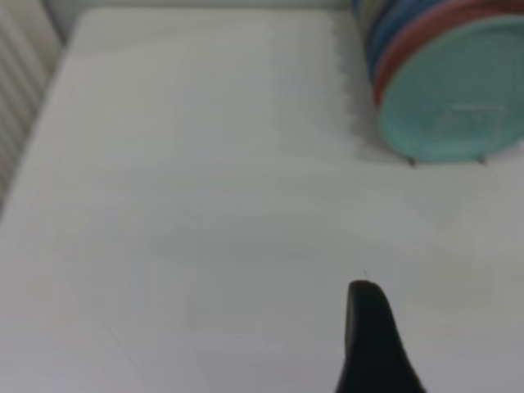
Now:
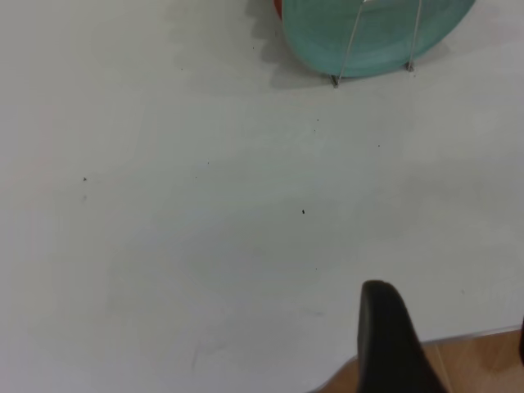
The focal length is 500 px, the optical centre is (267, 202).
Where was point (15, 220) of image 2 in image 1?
[128, 237]
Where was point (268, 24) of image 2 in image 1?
[361, 100]
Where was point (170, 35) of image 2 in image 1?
[275, 98]
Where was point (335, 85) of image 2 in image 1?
[412, 164]
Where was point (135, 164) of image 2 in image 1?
[230, 206]
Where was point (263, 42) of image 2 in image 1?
[354, 116]
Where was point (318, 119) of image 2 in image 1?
[392, 194]
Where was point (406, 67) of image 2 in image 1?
[479, 160]
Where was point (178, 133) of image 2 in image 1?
[269, 185]
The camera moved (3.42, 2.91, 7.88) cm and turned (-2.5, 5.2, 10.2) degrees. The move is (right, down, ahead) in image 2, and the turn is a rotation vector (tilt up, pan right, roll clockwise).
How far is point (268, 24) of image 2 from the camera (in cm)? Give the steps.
Match in image 1: (361, 100)
Lens distortion: small
Corrected for the turn = (361, 100) rotated by (2.5, -5.2, -10.2) degrees = (294, 67)
Disparity in y = 67 - 24 = 43 px
Pixels from centre = 67 - 202 = -135 px
Depth = (focal length · move down - pixels from centre · move ahead) / disparity = (500 · 2.91 - (-135) · 7.88) / 43 = (1455 - (-1063.8)) / 43 = 2518.8 / 43 = 58.6 cm
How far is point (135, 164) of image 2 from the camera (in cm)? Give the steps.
Match in image 1: (230, 206)
Lens distortion: small
Corrected for the turn = (230, 206) rotated by (2.5, -5.2, -10.2) degrees = (184, 195)
Disparity in x = 184 - 135 = 49 px
Pixels from centre = 184 - 267 = -83 px
Depth = (focal length · move right - pixels from centre · move ahead) / disparity = (500 · 3.42 - (-83) · 7.88) / 49 = (1710 - (-654.04)) / 49 = 2364.04 / 49 = 48.2 cm
